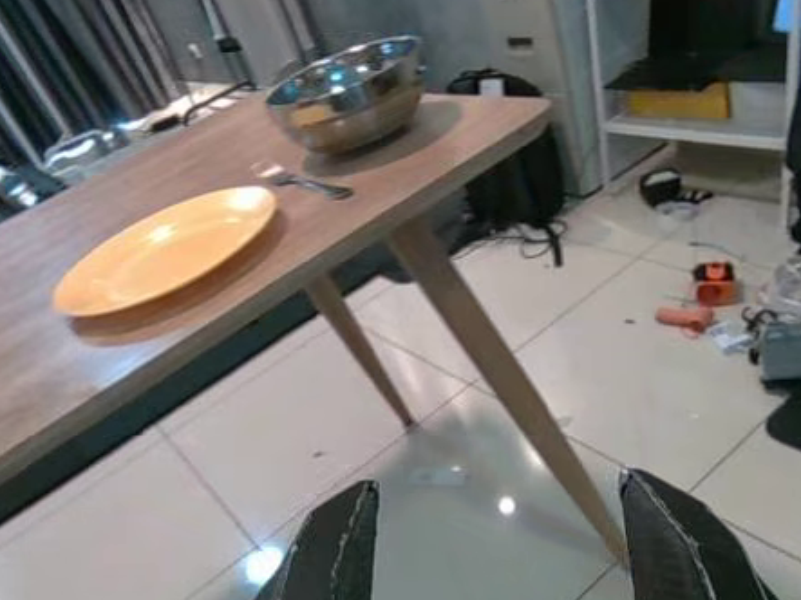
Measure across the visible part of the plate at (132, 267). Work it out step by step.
True size ≈ 20.5 cm
Edges: (54, 307), (274, 197)
Size in the image = sqrt((274 - 54)^2 + (307 - 197)^2) = 246 px
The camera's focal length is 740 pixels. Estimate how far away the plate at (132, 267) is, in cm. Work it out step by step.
Distance = focal length * true size / size in the image = 740 * 20.5 / 246 = 61.7 cm
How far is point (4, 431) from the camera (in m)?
0.491
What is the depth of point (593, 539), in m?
1.120
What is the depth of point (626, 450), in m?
1.243
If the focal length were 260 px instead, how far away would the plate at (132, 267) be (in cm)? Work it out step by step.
Distance = focal length * true size / size in the image = 260 * 20.5 / 246 = 21.7 cm
